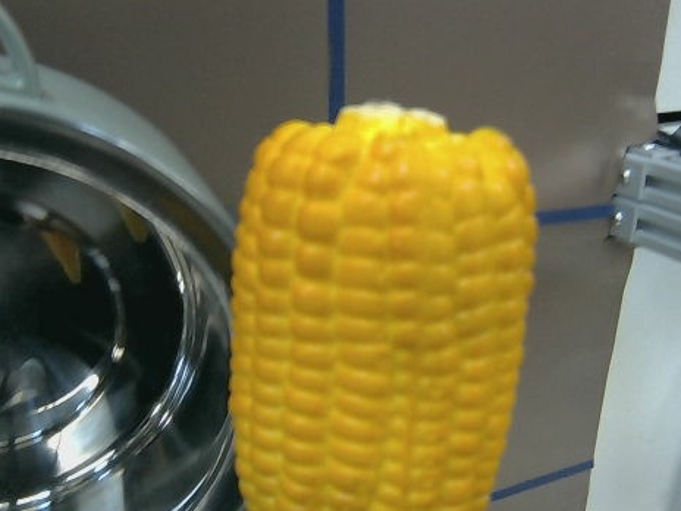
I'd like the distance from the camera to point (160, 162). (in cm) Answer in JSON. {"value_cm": 23.0}
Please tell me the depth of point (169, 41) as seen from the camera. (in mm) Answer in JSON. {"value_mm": 337}
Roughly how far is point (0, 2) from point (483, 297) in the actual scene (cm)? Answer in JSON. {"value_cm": 29.1}
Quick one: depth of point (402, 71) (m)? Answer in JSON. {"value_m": 0.395}
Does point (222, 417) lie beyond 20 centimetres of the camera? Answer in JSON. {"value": true}
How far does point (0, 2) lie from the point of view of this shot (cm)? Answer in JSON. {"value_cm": 30.1}
